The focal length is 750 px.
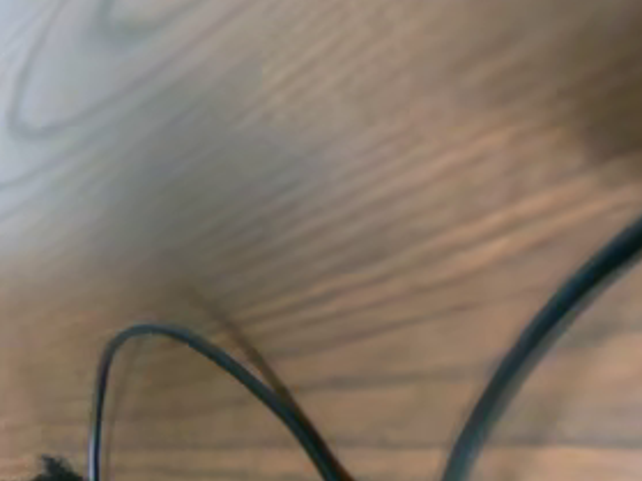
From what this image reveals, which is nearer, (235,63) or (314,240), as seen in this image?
(314,240)

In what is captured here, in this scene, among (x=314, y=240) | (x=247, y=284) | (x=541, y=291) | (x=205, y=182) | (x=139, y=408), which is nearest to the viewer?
(x=541, y=291)

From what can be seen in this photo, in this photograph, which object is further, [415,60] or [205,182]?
[205,182]

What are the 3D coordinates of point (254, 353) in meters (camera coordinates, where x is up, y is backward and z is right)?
(-0.039, -0.259, -0.022)

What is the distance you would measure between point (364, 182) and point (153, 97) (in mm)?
135

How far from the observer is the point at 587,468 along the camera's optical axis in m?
0.162

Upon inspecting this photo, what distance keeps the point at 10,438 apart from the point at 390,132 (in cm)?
31.2

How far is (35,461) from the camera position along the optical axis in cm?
39.7

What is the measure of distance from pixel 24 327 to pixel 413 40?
0.294m

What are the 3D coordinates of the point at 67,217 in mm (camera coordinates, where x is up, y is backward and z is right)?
(11, -378, -122)

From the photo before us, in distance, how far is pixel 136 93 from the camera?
0.330 metres

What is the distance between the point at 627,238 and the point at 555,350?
3.2cm

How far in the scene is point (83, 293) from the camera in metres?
0.361

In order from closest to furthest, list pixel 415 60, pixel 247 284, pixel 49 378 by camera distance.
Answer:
pixel 415 60 → pixel 247 284 → pixel 49 378

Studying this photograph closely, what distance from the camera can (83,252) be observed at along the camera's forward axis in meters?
0.363

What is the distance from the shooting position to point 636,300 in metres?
0.155

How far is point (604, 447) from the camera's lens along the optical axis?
6.28 inches

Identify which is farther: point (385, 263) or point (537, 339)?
point (385, 263)

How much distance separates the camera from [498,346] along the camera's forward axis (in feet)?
0.599

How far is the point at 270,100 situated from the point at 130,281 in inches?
4.54

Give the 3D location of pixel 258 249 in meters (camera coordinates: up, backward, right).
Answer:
(-0.003, -0.259, -0.020)

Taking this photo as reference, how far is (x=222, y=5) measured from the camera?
283mm

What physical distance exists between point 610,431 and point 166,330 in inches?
7.50
